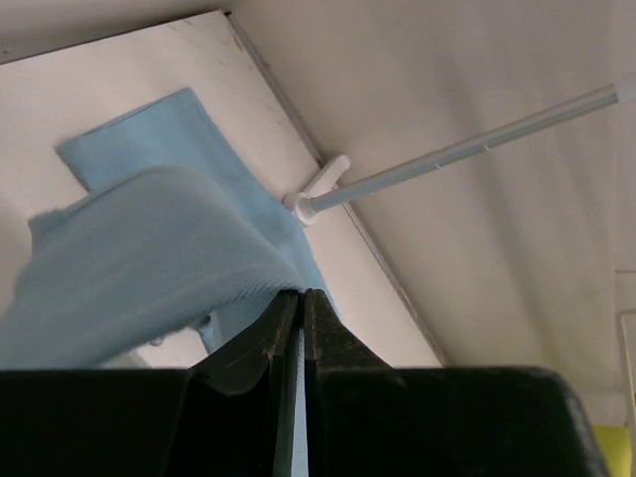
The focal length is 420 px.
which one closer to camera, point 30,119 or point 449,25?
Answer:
point 30,119
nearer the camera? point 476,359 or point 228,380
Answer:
point 228,380
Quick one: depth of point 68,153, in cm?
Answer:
44.9
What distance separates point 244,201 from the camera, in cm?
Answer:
61.6
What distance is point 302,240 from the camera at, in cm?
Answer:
66.4
